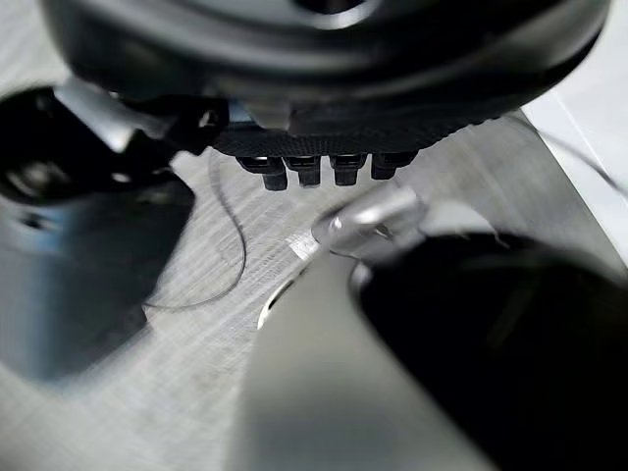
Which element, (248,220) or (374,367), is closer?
(374,367)

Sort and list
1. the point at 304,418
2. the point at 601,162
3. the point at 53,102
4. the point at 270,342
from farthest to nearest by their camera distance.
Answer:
the point at 601,162 > the point at 270,342 > the point at 304,418 > the point at 53,102

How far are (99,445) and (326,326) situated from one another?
3.223ft

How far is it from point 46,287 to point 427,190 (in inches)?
22.66

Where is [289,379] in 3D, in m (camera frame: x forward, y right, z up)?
(0.120, -0.011, -0.056)

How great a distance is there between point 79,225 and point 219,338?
2.260 feet

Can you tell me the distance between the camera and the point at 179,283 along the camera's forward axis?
66.5 cm

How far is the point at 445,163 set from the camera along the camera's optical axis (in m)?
0.552

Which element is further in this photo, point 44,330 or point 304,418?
point 304,418

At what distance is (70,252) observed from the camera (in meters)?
0.065

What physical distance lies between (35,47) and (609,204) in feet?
3.594

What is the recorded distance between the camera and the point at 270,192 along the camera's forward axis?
609 mm

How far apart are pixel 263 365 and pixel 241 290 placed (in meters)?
0.550

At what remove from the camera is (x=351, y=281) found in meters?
0.214

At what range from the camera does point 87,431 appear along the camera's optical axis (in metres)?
0.767

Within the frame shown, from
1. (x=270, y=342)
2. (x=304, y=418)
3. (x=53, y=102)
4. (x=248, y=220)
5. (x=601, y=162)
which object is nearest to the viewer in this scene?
(x=53, y=102)

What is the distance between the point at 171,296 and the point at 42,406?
1.645 ft

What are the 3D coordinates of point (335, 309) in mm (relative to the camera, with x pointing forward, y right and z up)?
(171, 10, -40)

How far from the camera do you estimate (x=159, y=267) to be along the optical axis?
0.251ft

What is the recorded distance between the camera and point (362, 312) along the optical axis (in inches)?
6.41

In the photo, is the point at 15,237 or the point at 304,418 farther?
the point at 304,418

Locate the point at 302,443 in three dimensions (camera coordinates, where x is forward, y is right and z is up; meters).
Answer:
(0.091, -0.005, -0.062)

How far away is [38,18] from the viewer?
56.8 centimetres
